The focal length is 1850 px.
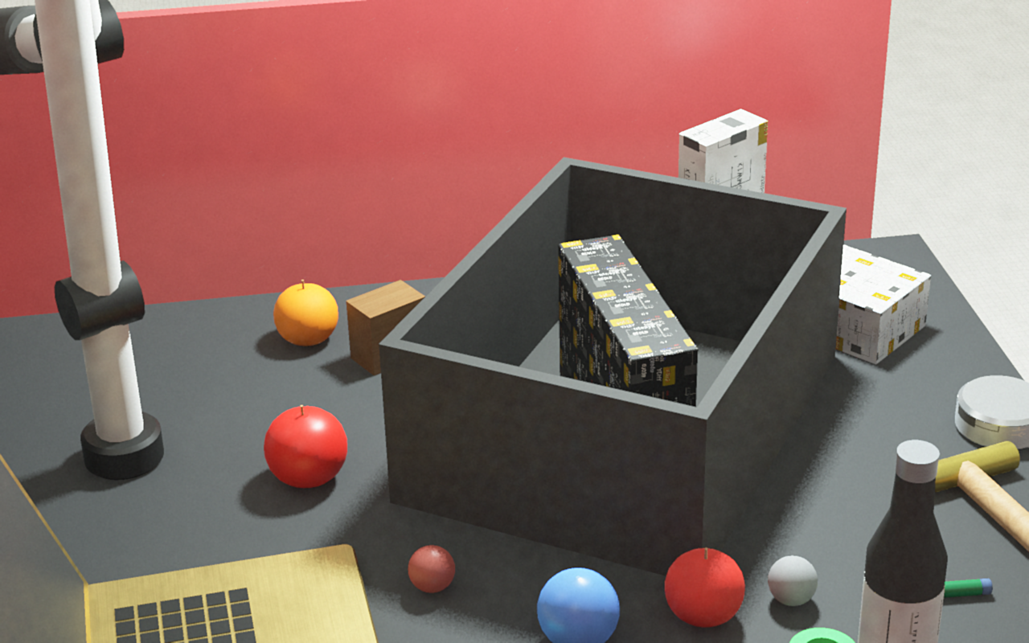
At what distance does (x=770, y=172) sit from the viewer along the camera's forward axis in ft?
7.389

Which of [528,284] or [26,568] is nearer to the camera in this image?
[26,568]

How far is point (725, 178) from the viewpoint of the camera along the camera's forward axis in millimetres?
1934

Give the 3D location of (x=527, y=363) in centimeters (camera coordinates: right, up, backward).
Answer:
(1.3, -4.3, -188.2)

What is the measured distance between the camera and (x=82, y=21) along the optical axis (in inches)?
58.97

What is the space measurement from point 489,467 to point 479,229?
0.663m

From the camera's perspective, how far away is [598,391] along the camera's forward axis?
1.528m

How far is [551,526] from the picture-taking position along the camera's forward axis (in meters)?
1.617

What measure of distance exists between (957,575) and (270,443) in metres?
0.617

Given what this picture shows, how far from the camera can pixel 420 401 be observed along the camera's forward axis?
161.2cm

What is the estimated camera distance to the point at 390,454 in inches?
65.29

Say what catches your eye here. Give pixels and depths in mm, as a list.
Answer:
- hammer [984,488]: 1647 mm

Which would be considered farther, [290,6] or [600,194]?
[290,6]

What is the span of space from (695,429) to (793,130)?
817 millimetres

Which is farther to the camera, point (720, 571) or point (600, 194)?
point (600, 194)

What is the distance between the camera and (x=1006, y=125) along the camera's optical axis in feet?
12.374

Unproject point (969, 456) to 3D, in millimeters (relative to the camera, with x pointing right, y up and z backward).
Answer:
(415, -123, -1685)

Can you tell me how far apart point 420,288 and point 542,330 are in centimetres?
17.7
